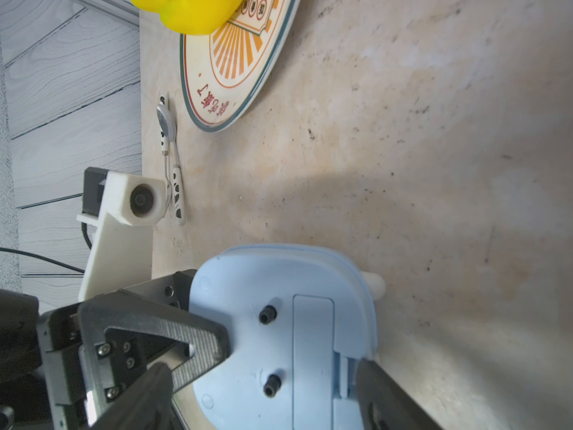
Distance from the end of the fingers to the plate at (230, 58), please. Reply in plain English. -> The plate is 222 mm away.
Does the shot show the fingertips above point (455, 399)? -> Yes.
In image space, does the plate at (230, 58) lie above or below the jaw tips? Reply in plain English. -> The plate at (230, 58) appears above the jaw tips in the 2D image.
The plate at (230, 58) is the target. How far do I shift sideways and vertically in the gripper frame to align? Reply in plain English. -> You'd move 33 mm to the left and 117 mm up.
